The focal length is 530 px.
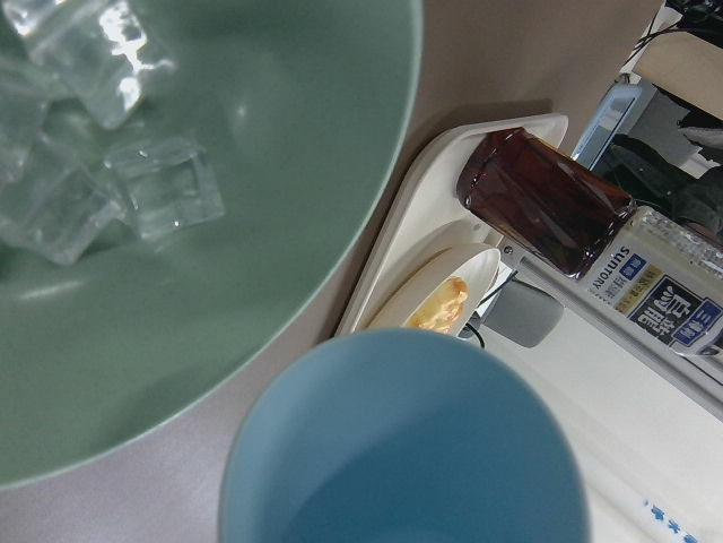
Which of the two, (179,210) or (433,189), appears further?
(433,189)

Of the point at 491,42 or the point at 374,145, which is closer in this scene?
the point at 374,145

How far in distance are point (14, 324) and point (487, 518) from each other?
138 millimetres

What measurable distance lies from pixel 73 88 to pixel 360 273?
225 mm

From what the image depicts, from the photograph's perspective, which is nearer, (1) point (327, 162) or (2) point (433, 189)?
(1) point (327, 162)

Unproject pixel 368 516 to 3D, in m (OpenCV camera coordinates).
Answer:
(0.002, 0.075, 0.162)

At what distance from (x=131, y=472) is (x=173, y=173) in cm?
18.6

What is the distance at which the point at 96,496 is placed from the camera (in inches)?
10.20

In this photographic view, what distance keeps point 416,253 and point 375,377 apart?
0.784 feet

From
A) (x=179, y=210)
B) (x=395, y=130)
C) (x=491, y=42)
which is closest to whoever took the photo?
(x=395, y=130)

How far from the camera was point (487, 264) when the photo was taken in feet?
1.577

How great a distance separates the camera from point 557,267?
329 mm

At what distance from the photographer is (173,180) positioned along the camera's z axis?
15.5cm

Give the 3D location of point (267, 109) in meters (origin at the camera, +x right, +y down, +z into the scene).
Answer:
(-0.027, -0.047, 0.150)

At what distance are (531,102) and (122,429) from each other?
0.335 metres

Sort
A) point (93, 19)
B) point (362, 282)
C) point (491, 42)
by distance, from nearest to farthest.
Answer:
point (93, 19) → point (491, 42) → point (362, 282)

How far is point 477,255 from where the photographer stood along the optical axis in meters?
0.397

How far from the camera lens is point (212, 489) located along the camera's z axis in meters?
0.378

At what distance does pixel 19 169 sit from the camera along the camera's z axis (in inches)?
4.88

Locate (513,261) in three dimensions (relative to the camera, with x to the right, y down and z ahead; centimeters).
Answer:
(16.5, -1.4, 57.4)

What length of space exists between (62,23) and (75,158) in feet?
0.110

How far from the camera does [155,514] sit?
0.329 metres

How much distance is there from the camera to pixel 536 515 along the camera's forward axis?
14.3 centimetres
